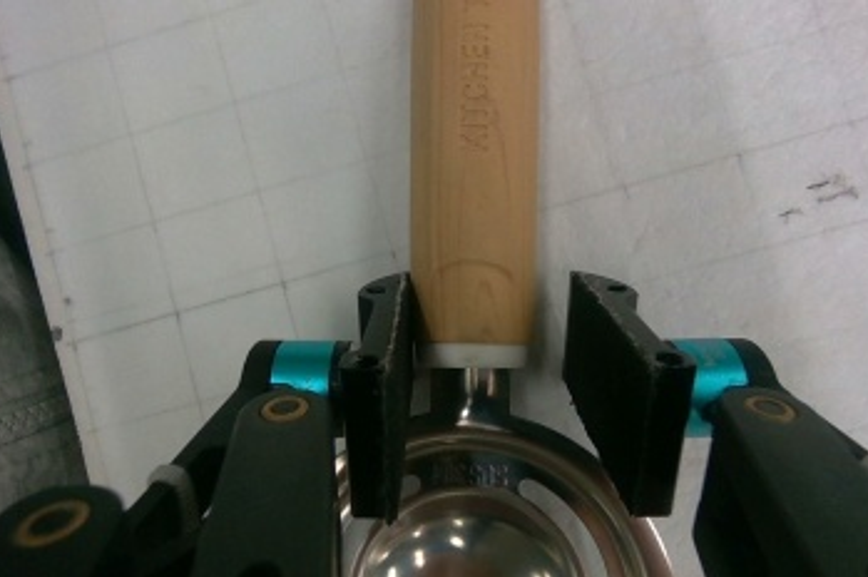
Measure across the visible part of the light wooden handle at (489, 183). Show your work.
True span ≈ 2.1 cm
Edges: (410, 182), (535, 184)
Apparent span = √((535 - 410)² + (184 - 182)²) = 125 px
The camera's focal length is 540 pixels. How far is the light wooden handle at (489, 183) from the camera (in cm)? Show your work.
Depth = focal length · true span / apparent span = 540 · 2.1 / 125 = 9.1 cm
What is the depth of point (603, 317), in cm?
7.8
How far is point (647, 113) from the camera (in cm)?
10.8
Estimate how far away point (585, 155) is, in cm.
10.8
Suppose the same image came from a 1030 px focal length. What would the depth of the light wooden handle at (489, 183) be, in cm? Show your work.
Depth = focal length · true span / apparent span = 1030 · 2.1 / 125 = 17.3 cm
